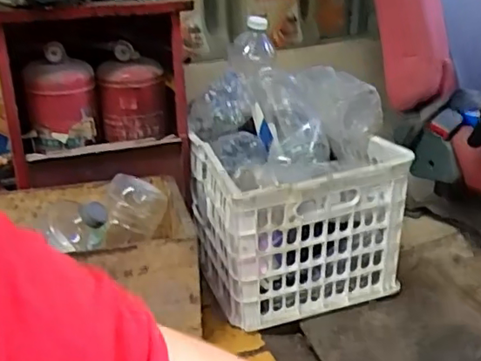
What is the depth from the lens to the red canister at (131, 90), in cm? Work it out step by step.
Edges: (121, 39), (121, 141)
Physical size parallel to the image plane: about 19.6 cm
Size in pixels = 141 - 39 = 102 px
Focal length: about 580 px
Depth = focal length * physical size / size in pixels = 580 * 19.6 / 102 = 111.5 cm
